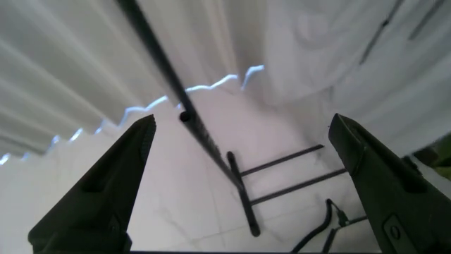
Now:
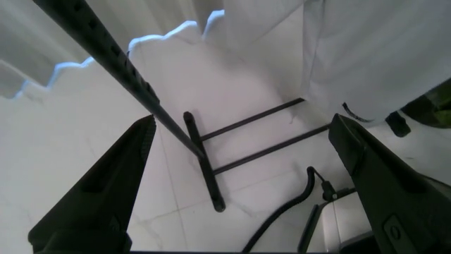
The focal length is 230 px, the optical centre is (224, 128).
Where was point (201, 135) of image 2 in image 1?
[240, 171]
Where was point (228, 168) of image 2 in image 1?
[263, 201]
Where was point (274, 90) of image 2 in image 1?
[301, 136]
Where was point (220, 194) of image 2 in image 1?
[256, 221]
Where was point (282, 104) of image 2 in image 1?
[309, 147]
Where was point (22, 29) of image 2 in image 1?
[110, 86]
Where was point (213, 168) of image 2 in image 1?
[250, 199]
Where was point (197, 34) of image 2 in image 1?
[237, 85]
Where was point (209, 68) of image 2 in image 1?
[247, 115]
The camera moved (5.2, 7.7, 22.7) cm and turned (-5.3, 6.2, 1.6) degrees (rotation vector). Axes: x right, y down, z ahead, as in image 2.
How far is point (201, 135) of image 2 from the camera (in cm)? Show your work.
Same point in image 1: (240, 171)
Lens distortion: small
Without the rotation = (240, 171) rotated by (5.3, -6.2, -1.6) degrees = (216, 149)
Disparity in x = 216 - 201 = 15 px
Pixels from centre = 216 - 224 = -8 px
Depth = (focal length * move right - pixels from centre * move ahead) / disparity = (230 * 5.2 - (-8) * 22.7) / 15 = (1196 - (-181.6)) / 15 = 1377.6 / 15 = 91.8 cm
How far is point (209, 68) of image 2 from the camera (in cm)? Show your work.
Same point in image 1: (247, 115)
Lens distortion: small
Without the rotation = (247, 115) rotated by (5.3, -6.2, -1.6) degrees = (221, 93)
Disparity in y = 93 - 68 = 25 px
Pixels from centre = 93 - 128 = -35 px
Depth = (focal length * move down - pixels from centre * move ahead) / disparity = (230 * 7.7 - (-35) * 22.7) / 25 = (1771 - (-794.5)) / 25 = 2565.5 / 25 = 102.6 cm
